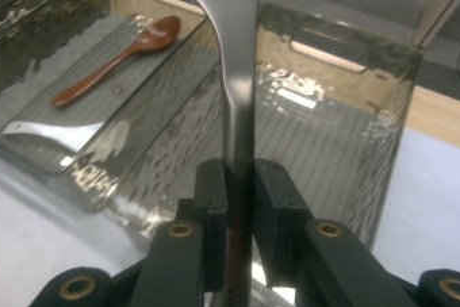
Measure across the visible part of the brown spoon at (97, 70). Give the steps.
Actual span ~ 17.3 cm
Edges: (52, 98), (179, 23)
Apparent span = sqrt((179 - 52)**2 + (98 - 23)**2) = 147 px
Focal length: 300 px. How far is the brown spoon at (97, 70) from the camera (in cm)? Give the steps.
Distance from the camera = focal length * actual span / apparent span = 300 * 17.3 / 147 = 35.3 cm
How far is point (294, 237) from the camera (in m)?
0.070
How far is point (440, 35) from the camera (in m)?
1.431
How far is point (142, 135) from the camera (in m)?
0.267
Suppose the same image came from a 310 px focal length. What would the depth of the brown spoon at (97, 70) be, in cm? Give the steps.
Distance from the camera = focal length * actual span / apparent span = 310 * 17.3 / 147 = 36.5 cm
